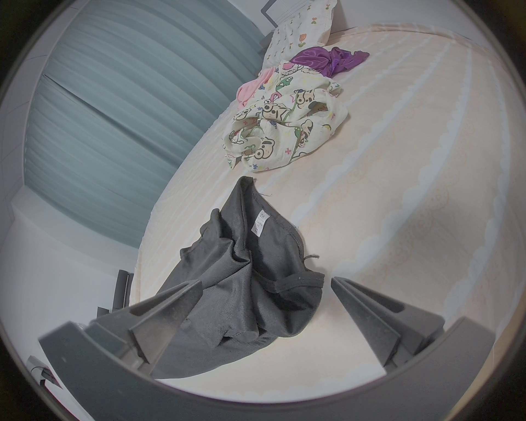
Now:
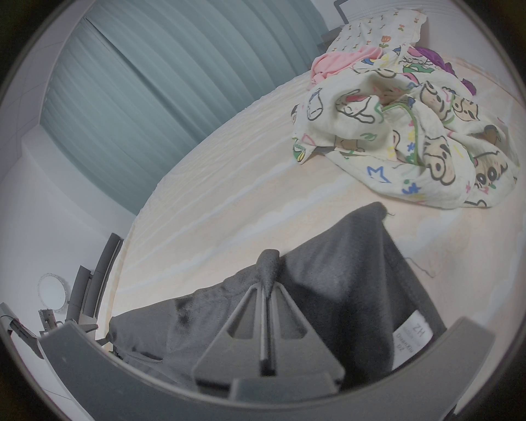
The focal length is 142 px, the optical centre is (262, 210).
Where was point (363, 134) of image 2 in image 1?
[245, 147]
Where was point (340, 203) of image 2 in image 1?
hidden
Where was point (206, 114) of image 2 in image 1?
[178, 140]
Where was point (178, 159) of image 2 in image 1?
[163, 186]
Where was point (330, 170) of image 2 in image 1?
[242, 168]
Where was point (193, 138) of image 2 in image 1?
[172, 164]
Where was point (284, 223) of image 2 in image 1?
[224, 199]
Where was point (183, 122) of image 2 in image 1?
[159, 153]
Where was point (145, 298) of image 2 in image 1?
[166, 277]
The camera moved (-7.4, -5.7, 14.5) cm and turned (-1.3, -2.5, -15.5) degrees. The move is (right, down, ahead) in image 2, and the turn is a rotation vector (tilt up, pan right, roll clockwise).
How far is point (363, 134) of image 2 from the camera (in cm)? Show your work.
Same point in image 1: (245, 147)
Lens distortion: too large to triangulate
Depth by eye ≈ 9.6 cm
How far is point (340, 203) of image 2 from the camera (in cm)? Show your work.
Same point in image 1: hidden, so can't triangulate
Depth by eye ≈ 10.8 cm
